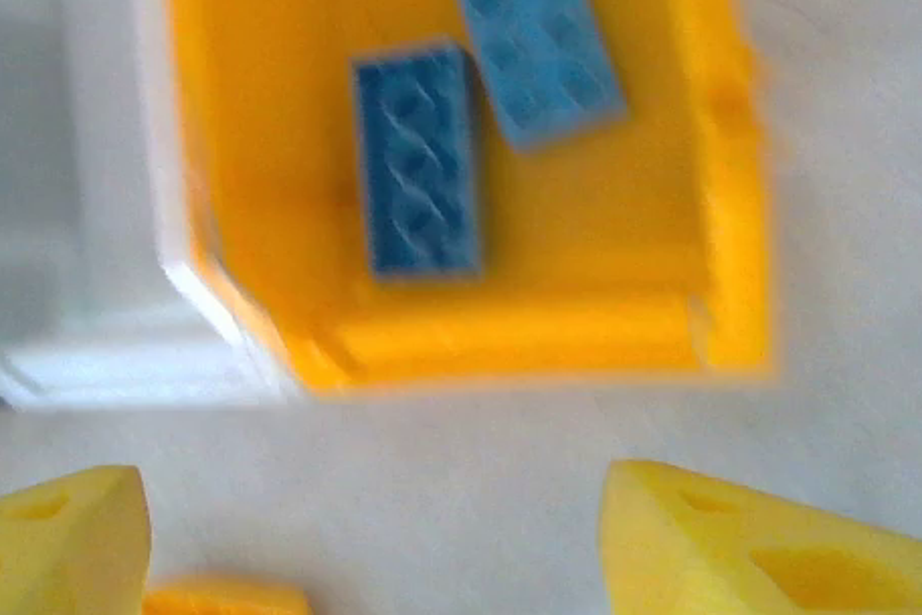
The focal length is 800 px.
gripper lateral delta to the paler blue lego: right 44mm
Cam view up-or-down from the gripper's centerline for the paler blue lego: up
